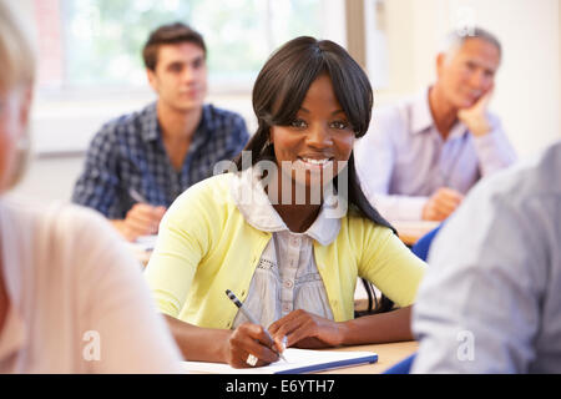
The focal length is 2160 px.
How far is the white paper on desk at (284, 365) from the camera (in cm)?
288.5
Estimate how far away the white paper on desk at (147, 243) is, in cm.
384.1
